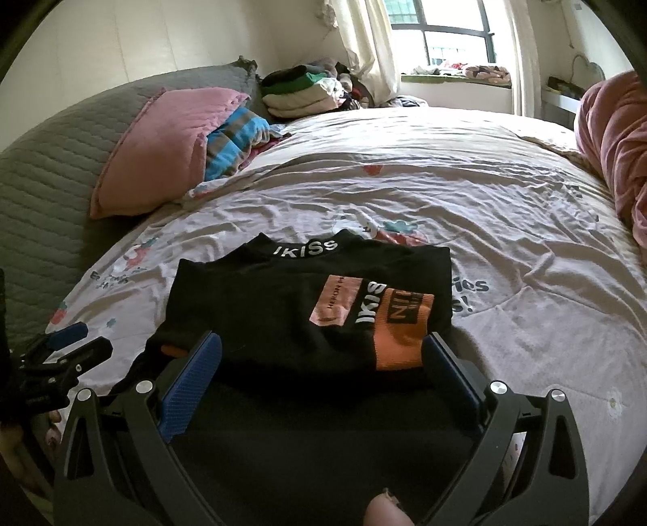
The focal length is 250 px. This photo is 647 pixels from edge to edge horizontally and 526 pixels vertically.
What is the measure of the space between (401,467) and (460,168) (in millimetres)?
536

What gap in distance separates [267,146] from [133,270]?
2.531ft

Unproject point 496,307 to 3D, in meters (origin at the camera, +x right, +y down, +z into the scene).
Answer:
(0.198, 0.047, 0.227)

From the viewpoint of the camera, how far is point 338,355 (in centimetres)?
21.5

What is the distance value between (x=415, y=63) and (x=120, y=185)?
2902 millimetres

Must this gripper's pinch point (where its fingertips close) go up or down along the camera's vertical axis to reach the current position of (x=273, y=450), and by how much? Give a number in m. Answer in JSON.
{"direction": "down", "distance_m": 0.111}

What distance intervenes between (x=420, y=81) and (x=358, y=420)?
2848mm

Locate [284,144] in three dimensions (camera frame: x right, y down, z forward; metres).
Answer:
(-0.158, -0.523, 0.972)

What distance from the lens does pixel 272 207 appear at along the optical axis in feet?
1.608

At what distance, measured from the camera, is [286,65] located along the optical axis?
1.993m

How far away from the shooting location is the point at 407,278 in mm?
269

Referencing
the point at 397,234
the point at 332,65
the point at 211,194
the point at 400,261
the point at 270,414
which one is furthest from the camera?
the point at 332,65

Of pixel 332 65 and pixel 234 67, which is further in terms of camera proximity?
pixel 332 65

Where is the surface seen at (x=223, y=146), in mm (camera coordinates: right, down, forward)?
(-316, -382, 685)

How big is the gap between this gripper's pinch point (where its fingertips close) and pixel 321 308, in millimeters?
137

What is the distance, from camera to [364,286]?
0.275 metres

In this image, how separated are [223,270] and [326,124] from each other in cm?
108.1

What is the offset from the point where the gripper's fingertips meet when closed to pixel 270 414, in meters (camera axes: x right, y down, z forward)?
(-0.046, 0.094, 0.058)

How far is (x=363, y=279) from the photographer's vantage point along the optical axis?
0.284 metres

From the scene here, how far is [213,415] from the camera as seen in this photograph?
184 millimetres

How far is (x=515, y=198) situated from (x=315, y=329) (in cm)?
43.8

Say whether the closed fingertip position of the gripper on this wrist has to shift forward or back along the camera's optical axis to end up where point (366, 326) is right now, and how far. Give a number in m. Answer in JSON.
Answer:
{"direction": "forward", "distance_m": 0.106}

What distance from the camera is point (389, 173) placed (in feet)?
1.629

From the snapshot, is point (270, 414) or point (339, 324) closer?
point (270, 414)

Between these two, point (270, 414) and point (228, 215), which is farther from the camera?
point (228, 215)

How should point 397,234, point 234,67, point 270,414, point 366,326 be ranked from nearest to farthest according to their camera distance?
point 270,414
point 366,326
point 397,234
point 234,67

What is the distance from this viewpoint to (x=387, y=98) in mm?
1923
